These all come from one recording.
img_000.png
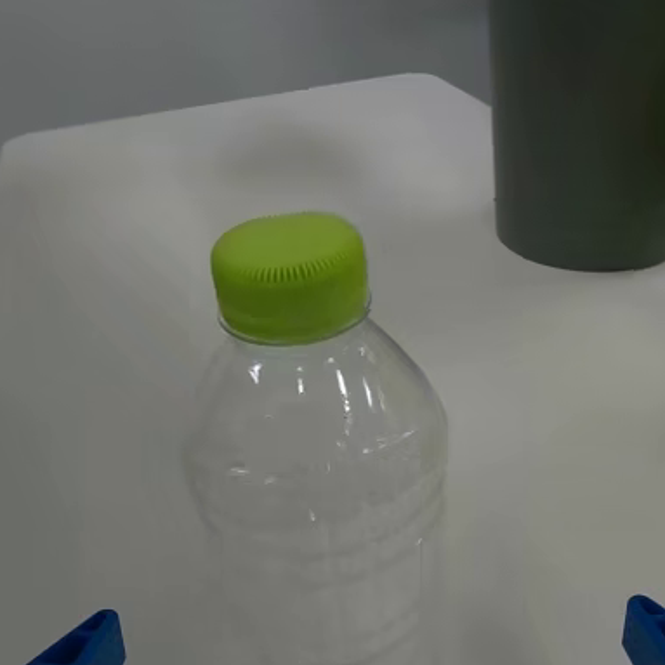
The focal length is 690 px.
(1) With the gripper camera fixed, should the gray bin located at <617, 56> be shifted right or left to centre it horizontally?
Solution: left
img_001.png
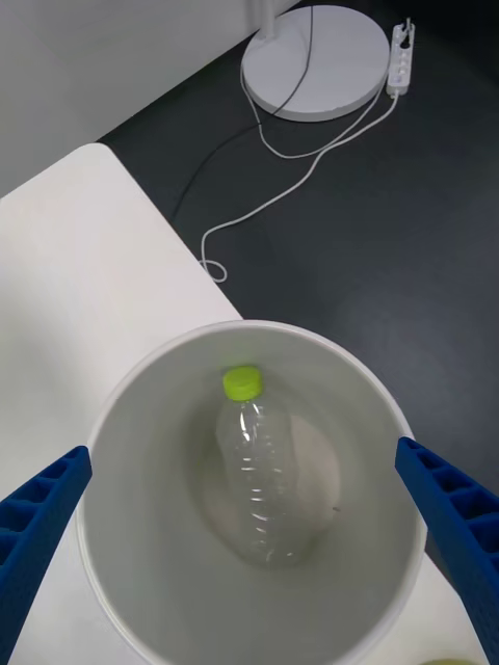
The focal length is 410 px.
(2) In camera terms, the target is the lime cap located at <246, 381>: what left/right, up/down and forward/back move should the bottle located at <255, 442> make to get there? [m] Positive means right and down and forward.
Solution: -0.007, -0.053, -0.025
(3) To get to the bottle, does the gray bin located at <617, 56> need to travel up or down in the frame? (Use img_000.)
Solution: down
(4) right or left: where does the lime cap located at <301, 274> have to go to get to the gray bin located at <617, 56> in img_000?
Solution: right
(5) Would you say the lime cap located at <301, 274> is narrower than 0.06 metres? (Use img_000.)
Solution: yes
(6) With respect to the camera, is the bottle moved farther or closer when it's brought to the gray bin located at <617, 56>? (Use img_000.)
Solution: farther
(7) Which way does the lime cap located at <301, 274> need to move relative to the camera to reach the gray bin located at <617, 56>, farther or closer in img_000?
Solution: farther
